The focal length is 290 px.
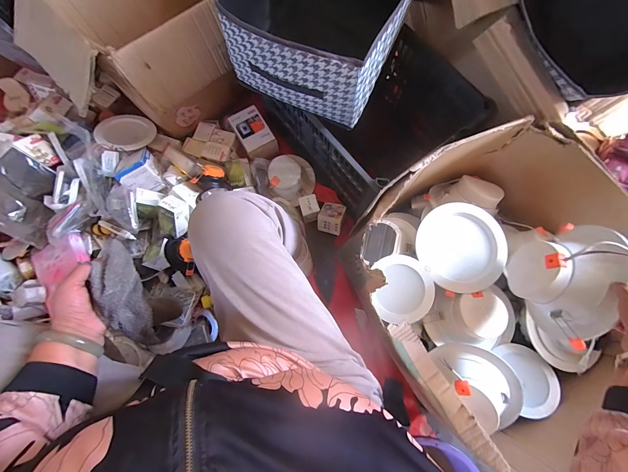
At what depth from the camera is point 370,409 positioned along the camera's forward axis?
0.250 m

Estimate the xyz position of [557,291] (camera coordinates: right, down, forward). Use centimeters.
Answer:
(36.4, 8.3, 42.6)

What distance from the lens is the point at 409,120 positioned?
2.872 ft

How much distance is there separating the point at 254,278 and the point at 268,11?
625mm

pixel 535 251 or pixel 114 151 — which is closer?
pixel 535 251

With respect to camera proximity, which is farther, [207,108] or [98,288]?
[207,108]

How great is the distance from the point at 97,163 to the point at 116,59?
0.266 m

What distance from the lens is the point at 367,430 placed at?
0.740 feet

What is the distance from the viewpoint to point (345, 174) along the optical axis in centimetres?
69.6

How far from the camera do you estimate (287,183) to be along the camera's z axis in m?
0.812

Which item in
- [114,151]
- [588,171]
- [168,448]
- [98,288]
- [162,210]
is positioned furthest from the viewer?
[114,151]

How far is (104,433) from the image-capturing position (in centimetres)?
21.3

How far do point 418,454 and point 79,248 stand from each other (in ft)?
2.926

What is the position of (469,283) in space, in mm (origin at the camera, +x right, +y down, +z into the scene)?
(321, 97, 589)

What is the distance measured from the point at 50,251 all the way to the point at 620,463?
1109 millimetres

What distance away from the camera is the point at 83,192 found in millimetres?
734

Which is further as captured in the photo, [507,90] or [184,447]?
[507,90]

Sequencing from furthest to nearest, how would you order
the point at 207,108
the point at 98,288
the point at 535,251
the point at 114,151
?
the point at 207,108 > the point at 114,151 > the point at 535,251 > the point at 98,288

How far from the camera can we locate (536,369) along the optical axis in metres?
0.600

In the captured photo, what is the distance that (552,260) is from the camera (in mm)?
435

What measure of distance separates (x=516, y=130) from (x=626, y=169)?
24.1 centimetres

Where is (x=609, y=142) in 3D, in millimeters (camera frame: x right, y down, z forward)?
(630, -198, 607)

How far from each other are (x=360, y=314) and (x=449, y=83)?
2.094ft
